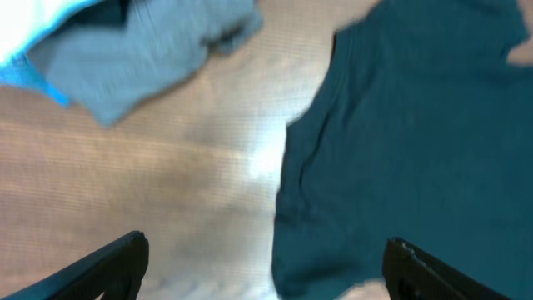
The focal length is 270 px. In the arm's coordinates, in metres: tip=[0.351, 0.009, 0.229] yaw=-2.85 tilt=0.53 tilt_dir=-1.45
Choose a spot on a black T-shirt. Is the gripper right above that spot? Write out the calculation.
Black T-shirt: pixel (408, 159)
Spot straight below the gripper: (246, 191)
Offset right in the picture ≈ 0.212 m
Offset up in the picture ≈ 0.042 m
Picture right, in the arm's axes = (cos(yaw), sin(yaw)) = (cos(-2.85), sin(-2.85)) = (-0.958, -0.287)
Picture up, in the arm's axes = (-sin(yaw), cos(yaw)) = (0.287, -0.958)
Move = offset right * picture right + offset up * picture up = 0.212 * (-0.958, -0.287) + 0.042 * (0.287, -0.958) = (-0.191, -0.101) m
New position = tip + move = (0.351, 0.009) + (-0.191, -0.101) = (0.160, -0.092) m
Length of the move = sqrt((-0.191)^2 + (-0.101)^2) = 0.216 m
Lined up (within 0.02 m)? 0.216 >= 0.02, so no
